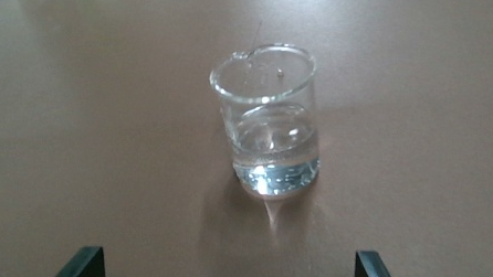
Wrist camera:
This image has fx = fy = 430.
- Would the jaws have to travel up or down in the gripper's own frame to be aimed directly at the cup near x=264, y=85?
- up
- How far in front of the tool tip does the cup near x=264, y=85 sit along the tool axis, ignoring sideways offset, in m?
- 0.050 m
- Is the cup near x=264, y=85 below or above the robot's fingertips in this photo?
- above
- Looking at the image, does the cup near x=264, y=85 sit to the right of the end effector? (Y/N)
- Y
